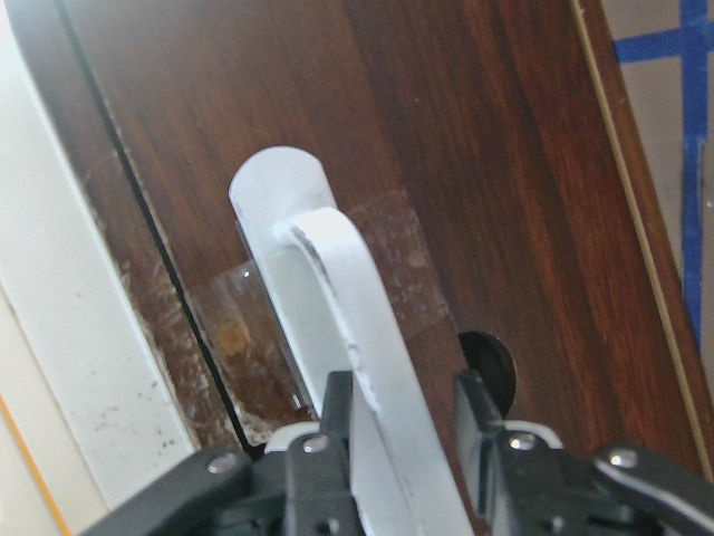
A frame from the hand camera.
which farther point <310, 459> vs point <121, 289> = point <121, 289>
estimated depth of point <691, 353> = 23.0 cm
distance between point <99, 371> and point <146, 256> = 3.6 cm
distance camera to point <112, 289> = 14.9 cm
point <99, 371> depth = 14.9 cm
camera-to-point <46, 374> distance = 14.4 cm
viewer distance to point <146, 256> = 14.8 cm
